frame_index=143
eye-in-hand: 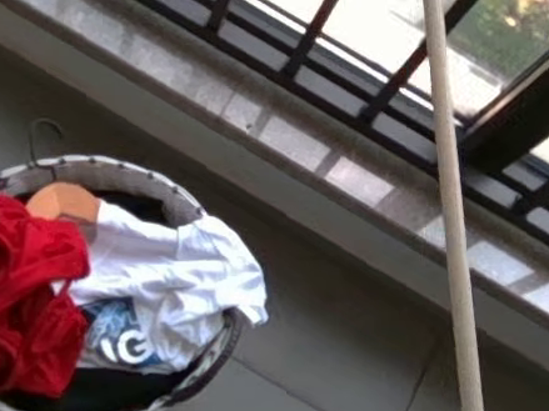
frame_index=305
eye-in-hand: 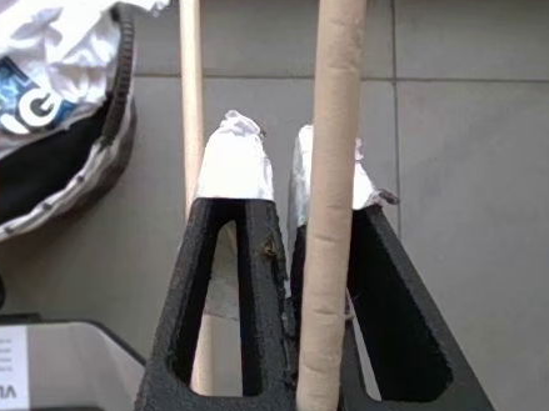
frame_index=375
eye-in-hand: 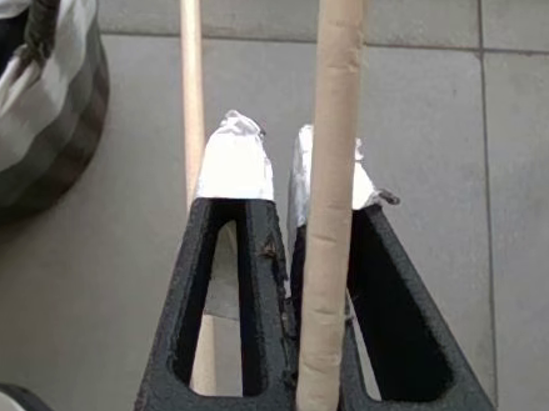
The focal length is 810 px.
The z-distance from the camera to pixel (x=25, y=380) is 0.724 meters.
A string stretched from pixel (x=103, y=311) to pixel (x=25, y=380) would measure 0.091 meters.
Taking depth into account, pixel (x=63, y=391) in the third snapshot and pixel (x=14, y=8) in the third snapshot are 0.395 meters apart.
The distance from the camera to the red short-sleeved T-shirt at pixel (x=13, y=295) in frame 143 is 0.861 meters.
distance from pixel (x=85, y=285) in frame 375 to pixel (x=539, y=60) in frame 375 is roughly 0.493 meters
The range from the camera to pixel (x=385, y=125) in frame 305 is 1.163 meters.
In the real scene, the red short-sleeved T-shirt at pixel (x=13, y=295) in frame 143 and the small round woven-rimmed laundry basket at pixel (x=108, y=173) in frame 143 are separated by 0.247 meters, point to point.
